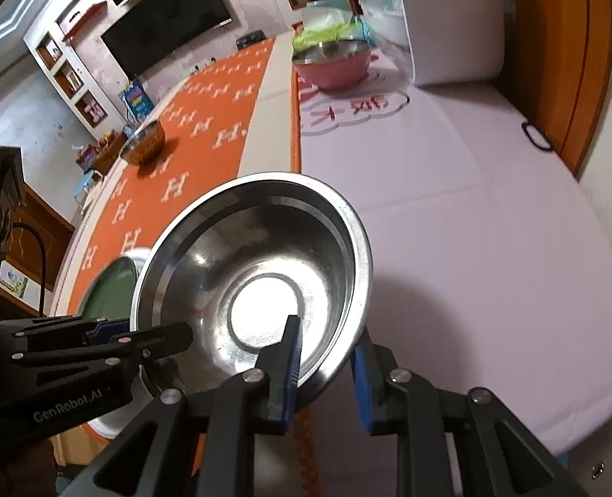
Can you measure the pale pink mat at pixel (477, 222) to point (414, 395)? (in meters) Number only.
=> 0.170
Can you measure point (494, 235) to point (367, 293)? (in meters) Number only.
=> 0.141
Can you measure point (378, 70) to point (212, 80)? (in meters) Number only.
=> 0.526
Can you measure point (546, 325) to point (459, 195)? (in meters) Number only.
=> 0.130
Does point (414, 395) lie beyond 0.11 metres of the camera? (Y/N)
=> N
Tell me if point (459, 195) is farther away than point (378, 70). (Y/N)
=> N
